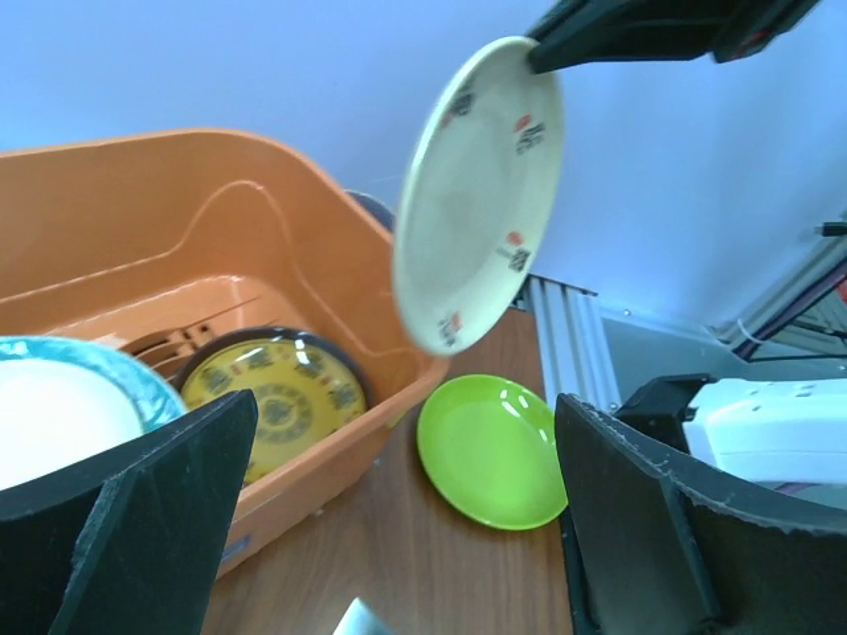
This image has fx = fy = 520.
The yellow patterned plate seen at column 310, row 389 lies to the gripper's left.
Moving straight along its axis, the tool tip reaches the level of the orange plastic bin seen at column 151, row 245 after 24.7 centimeters.
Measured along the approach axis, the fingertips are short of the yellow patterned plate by 16.1 centimeters.
